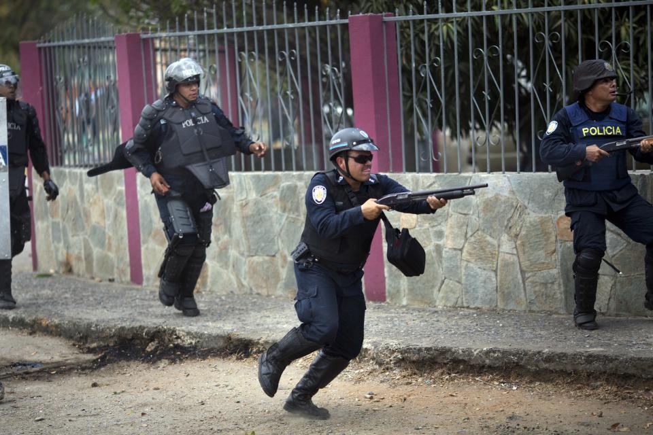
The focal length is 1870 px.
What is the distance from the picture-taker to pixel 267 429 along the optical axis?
966cm

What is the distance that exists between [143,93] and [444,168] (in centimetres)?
399

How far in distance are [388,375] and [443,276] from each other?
2.67 m

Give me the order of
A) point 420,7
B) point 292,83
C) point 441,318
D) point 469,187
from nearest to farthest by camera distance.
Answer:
point 469,187, point 441,318, point 420,7, point 292,83

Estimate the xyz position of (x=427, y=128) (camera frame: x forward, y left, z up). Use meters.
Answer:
(14.42, -0.78, 0.69)

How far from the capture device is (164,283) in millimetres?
14187

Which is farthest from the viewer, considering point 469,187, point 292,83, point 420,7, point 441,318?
point 292,83

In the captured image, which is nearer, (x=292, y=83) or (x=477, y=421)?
(x=477, y=421)

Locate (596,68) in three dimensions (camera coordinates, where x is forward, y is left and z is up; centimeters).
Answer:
(1133, -164, 91)

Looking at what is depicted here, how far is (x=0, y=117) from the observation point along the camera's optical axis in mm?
11609

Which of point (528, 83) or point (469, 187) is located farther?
point (528, 83)

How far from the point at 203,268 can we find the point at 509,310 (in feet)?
13.7

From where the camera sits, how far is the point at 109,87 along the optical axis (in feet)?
59.5

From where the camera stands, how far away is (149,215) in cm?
1744

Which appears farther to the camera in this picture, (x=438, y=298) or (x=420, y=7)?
(x=420, y=7)

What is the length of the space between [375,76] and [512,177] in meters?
1.69

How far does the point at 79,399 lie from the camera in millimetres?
11344

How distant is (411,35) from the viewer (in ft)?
45.4

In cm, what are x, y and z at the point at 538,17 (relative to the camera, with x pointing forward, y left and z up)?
(1547, -176, 166)

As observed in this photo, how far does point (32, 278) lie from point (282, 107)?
14.3 feet

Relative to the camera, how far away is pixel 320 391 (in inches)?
438

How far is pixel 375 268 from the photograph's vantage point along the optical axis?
14.8 m

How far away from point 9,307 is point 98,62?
3689 mm
